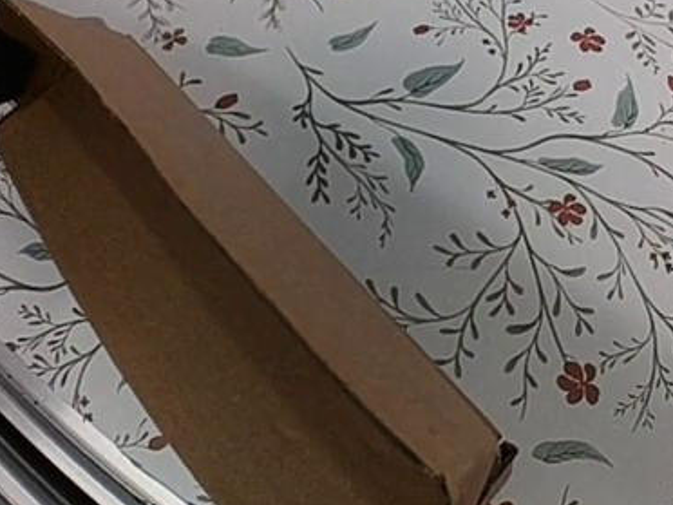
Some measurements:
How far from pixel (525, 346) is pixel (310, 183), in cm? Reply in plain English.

The Euclidean distance from pixel (310, 183) to pixel (525, 346) measures 11.3cm.

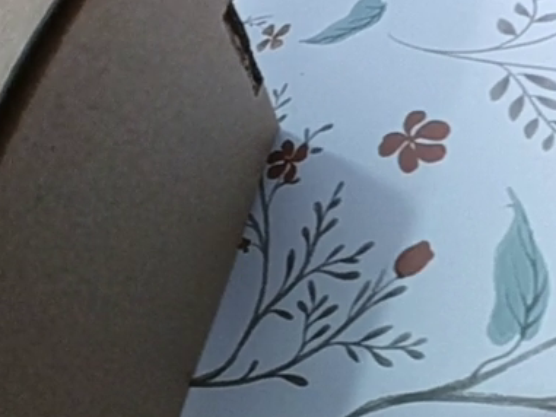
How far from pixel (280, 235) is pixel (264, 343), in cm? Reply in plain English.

The Euclidean distance from pixel (264, 343) to pixel (280, 235) measures 2.7cm.

